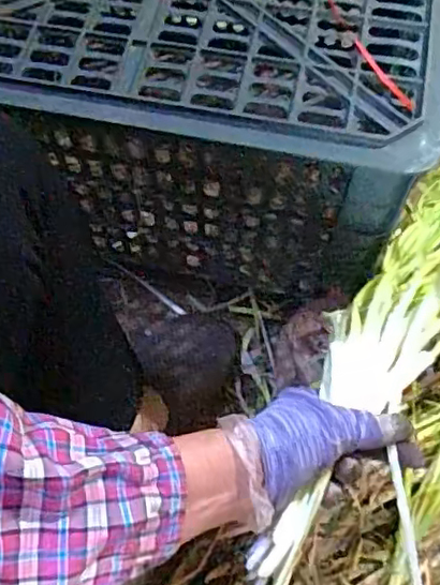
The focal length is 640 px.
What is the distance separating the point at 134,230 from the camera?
2.178 ft

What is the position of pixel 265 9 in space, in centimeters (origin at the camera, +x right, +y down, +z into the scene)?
(3.8, -24.0, 52.4)

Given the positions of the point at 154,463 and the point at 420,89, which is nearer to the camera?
the point at 154,463

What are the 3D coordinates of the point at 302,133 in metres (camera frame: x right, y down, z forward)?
(0.062, -0.121, 0.478)

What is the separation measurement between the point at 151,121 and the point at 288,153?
10.8 cm

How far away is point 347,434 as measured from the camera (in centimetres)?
43.8

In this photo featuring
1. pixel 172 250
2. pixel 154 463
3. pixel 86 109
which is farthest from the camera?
pixel 172 250

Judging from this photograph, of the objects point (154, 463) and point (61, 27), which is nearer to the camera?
point (154, 463)

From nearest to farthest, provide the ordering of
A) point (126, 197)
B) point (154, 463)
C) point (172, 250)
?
point (154, 463)
point (126, 197)
point (172, 250)

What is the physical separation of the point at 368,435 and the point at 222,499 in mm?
115

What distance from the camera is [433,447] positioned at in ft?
2.119

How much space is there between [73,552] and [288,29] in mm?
416

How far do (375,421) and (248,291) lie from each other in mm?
296

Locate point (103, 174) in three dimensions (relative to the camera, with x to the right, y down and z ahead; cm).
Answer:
(-10.9, -11.1, 57.9)

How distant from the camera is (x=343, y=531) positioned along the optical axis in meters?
0.625

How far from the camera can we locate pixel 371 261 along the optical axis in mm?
626

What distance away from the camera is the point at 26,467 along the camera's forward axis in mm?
331

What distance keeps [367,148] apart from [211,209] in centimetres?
17.2

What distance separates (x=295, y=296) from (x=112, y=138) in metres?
0.296

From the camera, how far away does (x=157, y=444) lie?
1.271 feet

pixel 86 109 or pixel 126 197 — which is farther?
pixel 126 197

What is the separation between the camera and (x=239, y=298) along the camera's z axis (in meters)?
0.735

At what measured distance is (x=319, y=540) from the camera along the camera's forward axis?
614 millimetres
